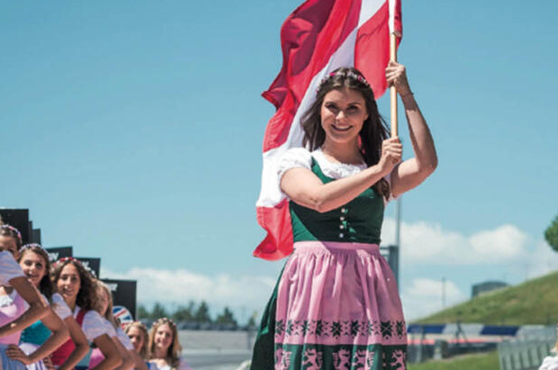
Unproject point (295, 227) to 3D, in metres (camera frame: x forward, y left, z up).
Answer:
(6.97, -0.07, -0.19)

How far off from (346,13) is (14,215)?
744 cm

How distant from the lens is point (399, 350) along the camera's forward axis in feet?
22.1

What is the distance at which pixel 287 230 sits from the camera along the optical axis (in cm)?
776

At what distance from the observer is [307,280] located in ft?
22.2

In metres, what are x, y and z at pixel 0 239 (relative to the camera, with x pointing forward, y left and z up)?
(11.00, 1.94, -0.38)

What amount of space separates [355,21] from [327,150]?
153cm

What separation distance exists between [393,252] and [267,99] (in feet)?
170

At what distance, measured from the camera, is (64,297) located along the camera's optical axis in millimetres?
12638

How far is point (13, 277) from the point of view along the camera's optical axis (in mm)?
9815

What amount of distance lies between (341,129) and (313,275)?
0.71 m

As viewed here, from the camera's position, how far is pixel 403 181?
22.9ft

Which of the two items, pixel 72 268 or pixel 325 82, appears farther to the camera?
pixel 72 268

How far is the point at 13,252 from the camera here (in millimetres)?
11073

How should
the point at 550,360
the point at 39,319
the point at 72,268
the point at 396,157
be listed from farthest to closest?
the point at 550,360 → the point at 72,268 → the point at 39,319 → the point at 396,157

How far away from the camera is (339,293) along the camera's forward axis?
6.70 metres

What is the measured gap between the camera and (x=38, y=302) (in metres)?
10.1

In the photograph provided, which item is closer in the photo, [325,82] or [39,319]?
[325,82]

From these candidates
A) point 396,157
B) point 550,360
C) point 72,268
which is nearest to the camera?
point 396,157

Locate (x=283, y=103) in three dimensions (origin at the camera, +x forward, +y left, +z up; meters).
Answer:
(8.23, -0.02, 0.42)

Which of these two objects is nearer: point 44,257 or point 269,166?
point 269,166

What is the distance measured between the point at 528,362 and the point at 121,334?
56086mm

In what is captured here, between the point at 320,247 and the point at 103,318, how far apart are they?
21.4 feet
